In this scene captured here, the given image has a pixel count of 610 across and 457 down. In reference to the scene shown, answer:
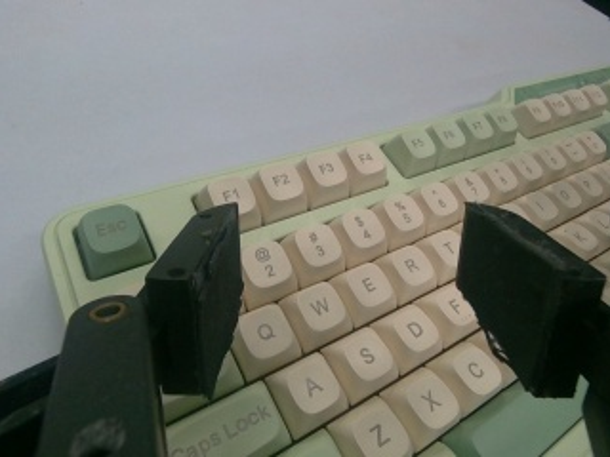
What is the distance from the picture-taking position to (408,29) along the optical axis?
1.088ft

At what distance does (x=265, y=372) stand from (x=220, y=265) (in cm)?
4.8

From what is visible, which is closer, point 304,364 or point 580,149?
point 304,364

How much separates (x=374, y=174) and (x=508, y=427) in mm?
94

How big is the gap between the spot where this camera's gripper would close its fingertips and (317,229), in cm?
2.7

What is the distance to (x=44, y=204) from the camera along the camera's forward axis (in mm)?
166

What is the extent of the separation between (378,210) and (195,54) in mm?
170

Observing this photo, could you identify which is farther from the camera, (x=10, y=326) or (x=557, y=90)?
(x=557, y=90)

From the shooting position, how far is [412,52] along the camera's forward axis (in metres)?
0.309

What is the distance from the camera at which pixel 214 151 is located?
20.4 cm

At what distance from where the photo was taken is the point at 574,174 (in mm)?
201

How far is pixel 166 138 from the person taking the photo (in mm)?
203

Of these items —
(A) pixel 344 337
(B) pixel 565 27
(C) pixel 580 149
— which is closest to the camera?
(A) pixel 344 337

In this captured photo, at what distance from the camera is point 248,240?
138 millimetres

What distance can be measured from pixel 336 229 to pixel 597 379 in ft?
0.292

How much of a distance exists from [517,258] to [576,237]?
11.7 cm

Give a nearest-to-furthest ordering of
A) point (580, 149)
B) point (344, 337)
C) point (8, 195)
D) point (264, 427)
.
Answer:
point (264, 427)
point (344, 337)
point (8, 195)
point (580, 149)

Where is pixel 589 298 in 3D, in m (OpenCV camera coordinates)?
(0.046, 0.011, 0.066)

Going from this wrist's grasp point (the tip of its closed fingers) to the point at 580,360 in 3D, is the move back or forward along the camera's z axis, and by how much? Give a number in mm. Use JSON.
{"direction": "back", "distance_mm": 43}

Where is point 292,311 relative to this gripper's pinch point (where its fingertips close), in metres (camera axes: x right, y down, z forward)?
(-0.015, 0.022, 0.011)

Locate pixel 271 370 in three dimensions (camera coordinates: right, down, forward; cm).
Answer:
(-0.9, 4.0, 11.5)

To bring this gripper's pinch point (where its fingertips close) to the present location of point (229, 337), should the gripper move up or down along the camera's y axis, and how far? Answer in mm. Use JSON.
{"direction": "down", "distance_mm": 21}

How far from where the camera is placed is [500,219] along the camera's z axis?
8.6 cm

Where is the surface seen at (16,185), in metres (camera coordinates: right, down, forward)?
(-0.118, -0.018, 0.169)

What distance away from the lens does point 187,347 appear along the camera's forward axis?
69mm
